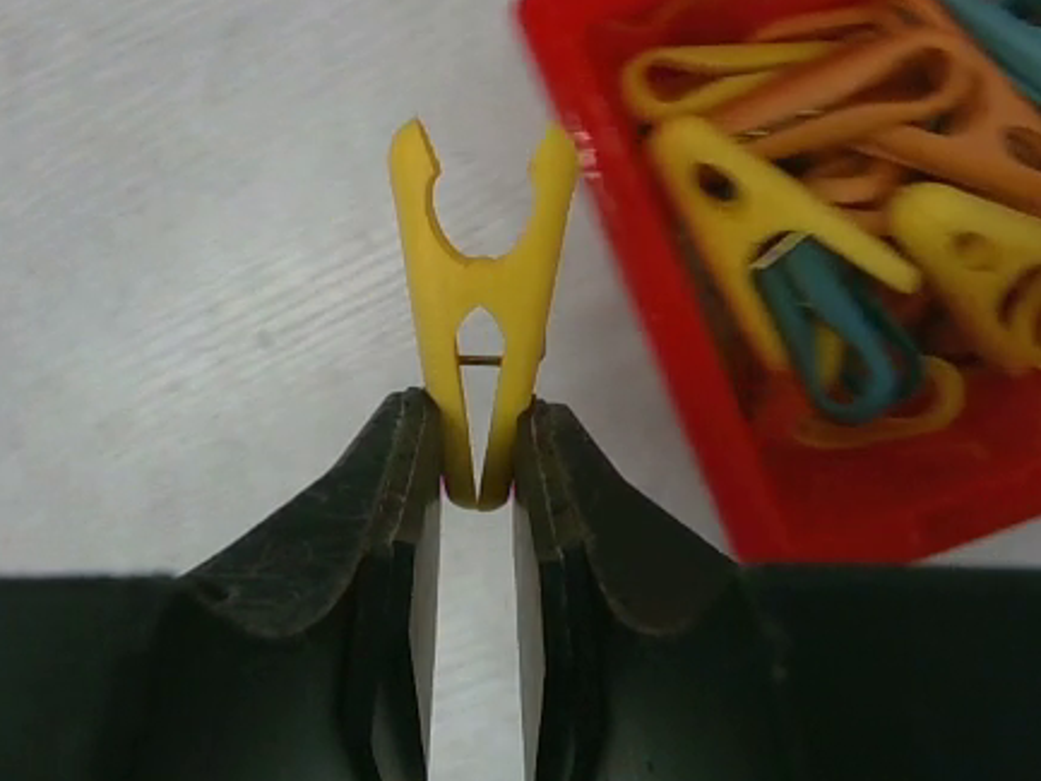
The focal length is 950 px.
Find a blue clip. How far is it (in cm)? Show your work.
Position in the image: (806, 282)
Endpoints: (792, 244), (885, 412)
Apparent span = sqrt((885 - 792)**2 + (412 - 244)**2) = 192 px
Real span ~ 3.5 cm
Depth = focal length * real span / apparent span = 950 * 3.5 / 192 = 17.3 cm
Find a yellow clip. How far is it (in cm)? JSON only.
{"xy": [453, 282], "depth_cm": 13.7}
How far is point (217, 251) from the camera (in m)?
0.256
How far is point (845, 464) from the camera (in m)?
0.186
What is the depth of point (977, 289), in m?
0.183
